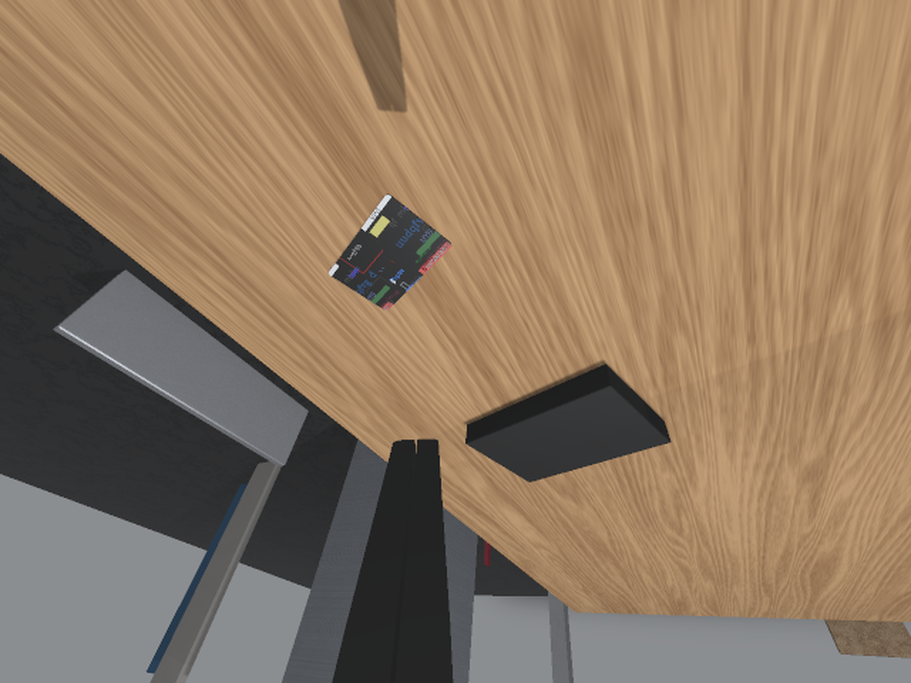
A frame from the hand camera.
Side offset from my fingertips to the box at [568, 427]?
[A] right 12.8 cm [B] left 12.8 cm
[A]
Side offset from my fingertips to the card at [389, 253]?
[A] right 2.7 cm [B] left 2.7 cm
[B]
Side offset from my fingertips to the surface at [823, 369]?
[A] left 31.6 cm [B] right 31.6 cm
[B]
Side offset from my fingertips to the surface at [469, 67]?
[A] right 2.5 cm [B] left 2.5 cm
[A]
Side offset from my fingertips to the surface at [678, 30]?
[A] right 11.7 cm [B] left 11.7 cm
[A]
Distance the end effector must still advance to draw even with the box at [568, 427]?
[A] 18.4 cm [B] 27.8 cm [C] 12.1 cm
[A]
